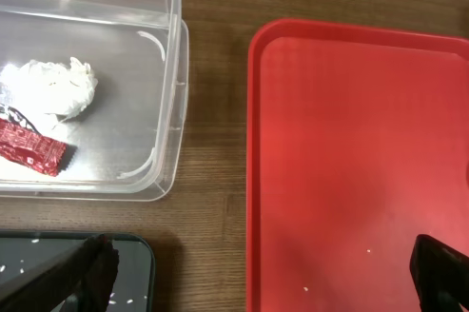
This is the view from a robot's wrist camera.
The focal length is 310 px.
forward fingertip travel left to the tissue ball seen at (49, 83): 18 centimeters
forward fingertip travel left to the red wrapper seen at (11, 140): 16 centimeters
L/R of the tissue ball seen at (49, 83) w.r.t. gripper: Left
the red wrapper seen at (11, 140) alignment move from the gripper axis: 21 centimeters to the left, then 4 centimeters down
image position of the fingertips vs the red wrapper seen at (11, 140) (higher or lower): Lower
